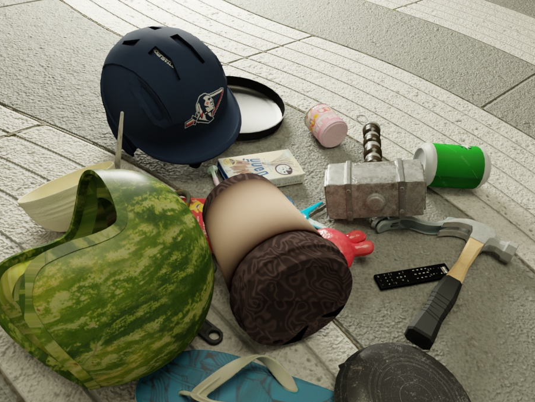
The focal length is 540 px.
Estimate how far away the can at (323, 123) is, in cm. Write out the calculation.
Edge pixels: (311, 108), (341, 142)
Actual size across the line of sight ≈ 9.8 cm
Size in the image = √((341 - 311)² + (142 - 108)²) = 45 px
Depth = focal length × actual size / size in the image = 540 × 9.8 / 45 = 117.6 cm
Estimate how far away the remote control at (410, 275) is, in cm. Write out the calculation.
Edge pixels: (375, 282), (448, 270)
Actual size across the line of sight ≈ 12.5 cm
Size in the image = √((448 - 375)² + (282 - 270)²) = 74 px
Depth = focal length × actual size / size in the image = 540 × 12.5 / 74 = 91.2 cm
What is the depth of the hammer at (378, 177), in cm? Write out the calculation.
Edge pixels: (323, 186), (426, 186)
Actual size across the line of sight ≈ 20.2 cm
Size in the image = 426 - 323 = 103 px
Depth = focal length × actual size / size in the image = 540 × 20.2 / 103 = 105.9 cm
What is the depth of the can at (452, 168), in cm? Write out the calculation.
Edge pixels: (413, 158), (491, 163)
Actual size across the line of sight ≈ 15.7 cm
Size in the image = √((491 - 413)² + (163 - 158)²) = 78 px
Depth = focal length × actual size / size in the image = 540 × 15.7 / 78 = 108.7 cm
